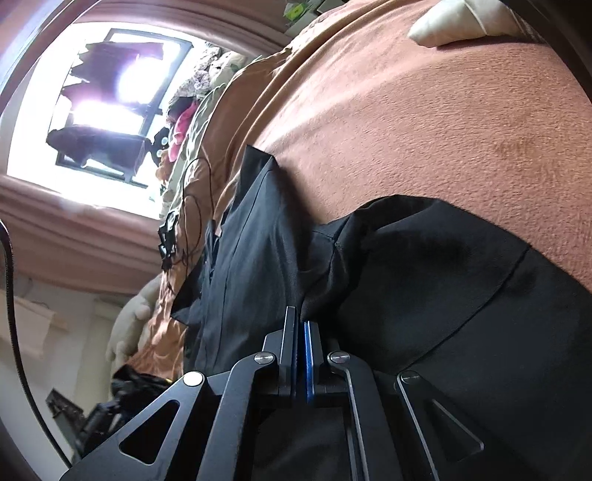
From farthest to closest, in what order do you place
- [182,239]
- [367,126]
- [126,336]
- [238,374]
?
[126,336]
[182,239]
[367,126]
[238,374]

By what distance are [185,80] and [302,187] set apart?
4.957 ft

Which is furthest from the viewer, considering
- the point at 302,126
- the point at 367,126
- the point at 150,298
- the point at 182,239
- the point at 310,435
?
the point at 150,298

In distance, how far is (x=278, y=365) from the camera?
0.255ft

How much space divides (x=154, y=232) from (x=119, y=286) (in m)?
0.554

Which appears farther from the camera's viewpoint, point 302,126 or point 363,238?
point 302,126

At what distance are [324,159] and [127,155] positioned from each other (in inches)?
70.40

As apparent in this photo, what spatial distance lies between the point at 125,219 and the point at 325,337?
149.6 cm

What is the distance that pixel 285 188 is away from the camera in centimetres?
18.2

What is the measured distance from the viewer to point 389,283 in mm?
95

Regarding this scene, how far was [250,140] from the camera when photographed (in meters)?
0.369

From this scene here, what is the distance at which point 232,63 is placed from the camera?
3.143 feet

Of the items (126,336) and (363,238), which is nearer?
(363,238)

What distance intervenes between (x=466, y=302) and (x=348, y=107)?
155mm

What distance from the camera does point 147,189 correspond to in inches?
71.96

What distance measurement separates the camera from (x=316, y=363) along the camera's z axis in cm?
7.6

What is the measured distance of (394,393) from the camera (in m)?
0.061

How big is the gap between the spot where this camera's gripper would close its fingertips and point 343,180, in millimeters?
89

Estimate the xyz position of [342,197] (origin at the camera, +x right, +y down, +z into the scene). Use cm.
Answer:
(2.7, -3.6, 13.7)

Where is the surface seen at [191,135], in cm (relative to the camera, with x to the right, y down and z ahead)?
(-44.0, -49.2, 77.1)

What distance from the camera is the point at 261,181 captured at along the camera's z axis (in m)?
0.214

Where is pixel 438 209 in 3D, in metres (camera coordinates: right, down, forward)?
(0.057, -0.018, 0.079)

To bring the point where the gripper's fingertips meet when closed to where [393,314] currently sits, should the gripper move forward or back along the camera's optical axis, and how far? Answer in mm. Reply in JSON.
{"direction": "back", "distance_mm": 38}

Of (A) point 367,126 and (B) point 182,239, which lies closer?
(A) point 367,126

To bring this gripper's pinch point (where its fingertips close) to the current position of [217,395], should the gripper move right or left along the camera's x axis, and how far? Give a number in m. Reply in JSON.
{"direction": "left", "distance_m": 0.028}

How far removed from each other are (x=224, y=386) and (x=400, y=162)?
12.5 centimetres

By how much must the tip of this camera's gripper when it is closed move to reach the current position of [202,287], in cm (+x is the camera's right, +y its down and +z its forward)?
(-18.6, 2.6, 28.0)
